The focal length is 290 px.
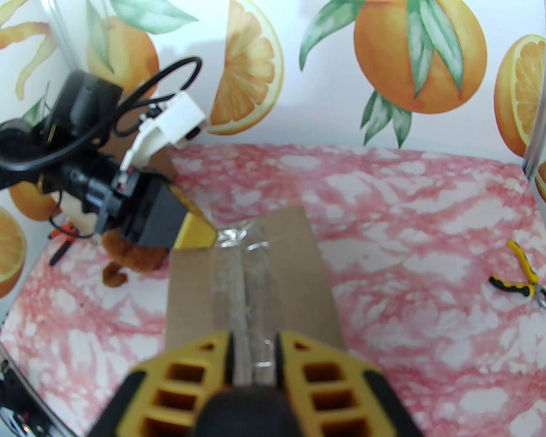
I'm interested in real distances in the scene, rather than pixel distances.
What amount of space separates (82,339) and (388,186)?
60.6cm

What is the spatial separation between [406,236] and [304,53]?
371mm

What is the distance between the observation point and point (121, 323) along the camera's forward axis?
391 millimetres

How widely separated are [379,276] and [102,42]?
81.8 cm

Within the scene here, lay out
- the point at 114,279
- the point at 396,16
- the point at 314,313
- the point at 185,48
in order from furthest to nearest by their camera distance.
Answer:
the point at 185,48, the point at 114,279, the point at 396,16, the point at 314,313

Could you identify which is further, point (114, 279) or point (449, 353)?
point (114, 279)

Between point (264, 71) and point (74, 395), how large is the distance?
0.704 meters

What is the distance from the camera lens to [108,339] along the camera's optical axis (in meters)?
0.371

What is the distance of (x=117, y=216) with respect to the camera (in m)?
0.219

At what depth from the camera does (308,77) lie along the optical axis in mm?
509

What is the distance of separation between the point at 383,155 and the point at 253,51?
333 millimetres

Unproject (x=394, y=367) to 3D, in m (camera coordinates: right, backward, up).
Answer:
(0.166, -0.264, -0.194)

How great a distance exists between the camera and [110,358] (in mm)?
346

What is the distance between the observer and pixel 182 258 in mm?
260

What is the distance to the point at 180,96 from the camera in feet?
0.815

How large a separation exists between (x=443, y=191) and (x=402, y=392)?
0.346 m

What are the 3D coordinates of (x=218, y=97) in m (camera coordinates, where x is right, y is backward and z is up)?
(-0.087, -0.615, 0.247)

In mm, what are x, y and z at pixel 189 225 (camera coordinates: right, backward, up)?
(-58, -243, -17)

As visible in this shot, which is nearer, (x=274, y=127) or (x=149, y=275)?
(x=149, y=275)

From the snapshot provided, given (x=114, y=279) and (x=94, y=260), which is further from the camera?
(x=94, y=260)

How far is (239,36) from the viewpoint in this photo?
485 millimetres

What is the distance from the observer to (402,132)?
0.514 meters

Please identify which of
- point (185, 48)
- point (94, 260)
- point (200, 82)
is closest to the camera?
point (94, 260)
